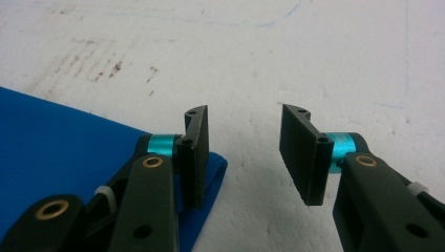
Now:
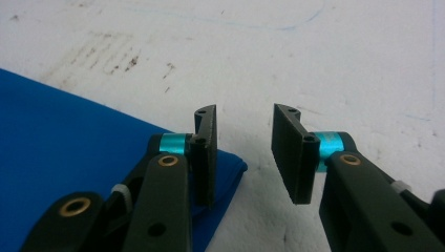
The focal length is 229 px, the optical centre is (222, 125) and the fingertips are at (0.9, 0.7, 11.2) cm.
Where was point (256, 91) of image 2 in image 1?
[238, 90]
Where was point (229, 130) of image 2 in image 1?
[212, 130]
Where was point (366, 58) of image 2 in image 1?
[343, 50]
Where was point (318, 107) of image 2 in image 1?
[298, 102]
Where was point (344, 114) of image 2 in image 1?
[323, 107]
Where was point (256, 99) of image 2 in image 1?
[238, 97]
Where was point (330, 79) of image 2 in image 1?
[308, 73]
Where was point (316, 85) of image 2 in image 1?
[295, 80]
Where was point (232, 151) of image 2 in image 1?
[215, 150]
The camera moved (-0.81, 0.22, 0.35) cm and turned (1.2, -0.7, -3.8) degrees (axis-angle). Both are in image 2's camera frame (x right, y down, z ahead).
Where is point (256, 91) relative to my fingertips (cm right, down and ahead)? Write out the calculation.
In image 1: (238, 90)
Lens distortion: small
Without the rotation = (238, 90) rotated by (-1.2, 0.7, 3.8) degrees = (243, 96)
Shift in x = 243 - 256 = -13 px
Pixels from centre = 243 - 222 = 21 px
Depth = (focal length * move right - pixels from centre * move ahead) / shift = (229 * (-0.81) - 21 * 0.35) / (-13) = (-185.49 - 7.35) / (-13) = -192.84 / (-13) = 14.8 cm
Right of the camera = (x - centre x) * depth / focal length = (256 - 222) * 14.8 / 229 = 2.2 cm
Down from the camera = (y - centre y) * depth / focal length = (91 - 125) * 14.8 / 229 = -2.2 cm
From the fingertips = (right, down, depth) - fingertips = (2.2, -2.2, 14.8) - (0.9, 0.7, 11.2) = (1.3, -2.9, 3.6) cm
Would closing now pinch that exact spot? no
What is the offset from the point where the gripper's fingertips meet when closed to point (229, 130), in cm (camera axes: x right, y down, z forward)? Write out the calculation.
In image 1: (212, 130)
Lens distortion: small
Without the rotation = (212, 130) rotated by (-1.2, 0.7, 3.8) degrees = (214, 134)
Shift in x = 214 - 229 = -15 px
Pixels from centre = 214 - 222 = -8 px
Depth = (focal length * move right - pixels from centre * move ahead) / shift = (229 * (-0.81) - (-8) * 0.35) / (-15) = (-185.49 - (-2.8)) / (-15) = -182.69 / (-15) = 12.2 cm
Right of the camera = (x - centre x) * depth / focal length = (229 - 222) * 12.2 / 229 = 0.4 cm
Down from the camera = (y - centre y) * depth / focal length = (130 - 125) * 12.2 / 229 = 0.3 cm
From the fingertips = (right, down, depth) - fingertips = (0.4, 0.3, 12.2) - (0.9, 0.7, 11.2) = (-0.5, -0.4, 1.0) cm
Would closing now pinch that exact spot? maybe
